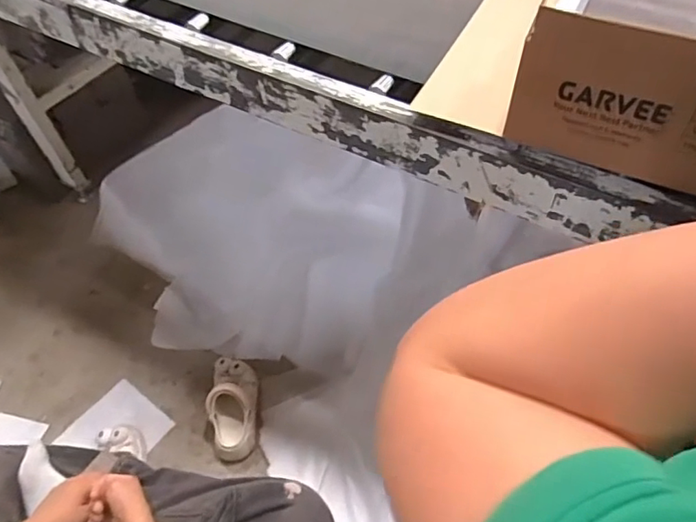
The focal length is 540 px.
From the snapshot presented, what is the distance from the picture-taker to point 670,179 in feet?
2.238

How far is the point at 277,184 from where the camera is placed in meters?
1.529

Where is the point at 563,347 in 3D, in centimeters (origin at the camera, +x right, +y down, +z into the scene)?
(6.8, 2.7, 16.8)

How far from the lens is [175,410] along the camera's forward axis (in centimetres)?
142.2

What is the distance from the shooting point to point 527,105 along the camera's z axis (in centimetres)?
70.5

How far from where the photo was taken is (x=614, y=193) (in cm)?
71.1

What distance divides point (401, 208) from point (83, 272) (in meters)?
0.996

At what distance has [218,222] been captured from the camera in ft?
5.099

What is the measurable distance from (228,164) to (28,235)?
2.418 ft

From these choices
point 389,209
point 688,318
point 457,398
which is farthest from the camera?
point 389,209

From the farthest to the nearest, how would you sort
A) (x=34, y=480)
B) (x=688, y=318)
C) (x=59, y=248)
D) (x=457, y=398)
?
(x=59, y=248) → (x=34, y=480) → (x=457, y=398) → (x=688, y=318)

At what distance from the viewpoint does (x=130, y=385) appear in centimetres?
144.6

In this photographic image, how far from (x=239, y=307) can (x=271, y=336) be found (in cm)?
12.3

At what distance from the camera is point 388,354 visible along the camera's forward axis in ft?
3.886

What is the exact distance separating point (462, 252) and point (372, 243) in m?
0.249

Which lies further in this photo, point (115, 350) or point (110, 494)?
point (115, 350)

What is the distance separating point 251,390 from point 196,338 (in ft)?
0.675

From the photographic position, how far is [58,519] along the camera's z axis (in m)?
0.763

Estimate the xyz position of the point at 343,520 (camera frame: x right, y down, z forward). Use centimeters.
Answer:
(-0.8, 54.8, 115.2)

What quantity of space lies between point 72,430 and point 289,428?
49.6 centimetres

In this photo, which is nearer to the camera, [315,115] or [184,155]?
[315,115]

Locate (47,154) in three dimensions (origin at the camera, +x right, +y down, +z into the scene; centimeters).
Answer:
(-90.6, -32.2, 171.5)

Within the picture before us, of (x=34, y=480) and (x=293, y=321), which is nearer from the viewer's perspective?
(x=34, y=480)
